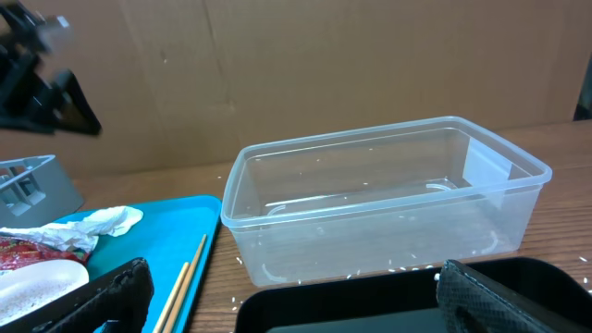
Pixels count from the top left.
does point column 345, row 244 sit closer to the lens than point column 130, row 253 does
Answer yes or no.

Yes.

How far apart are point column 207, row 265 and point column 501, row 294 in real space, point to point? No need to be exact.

About 35 cm.

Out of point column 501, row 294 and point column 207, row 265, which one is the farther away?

Point column 207, row 265.

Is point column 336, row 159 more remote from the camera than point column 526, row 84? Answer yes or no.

No.

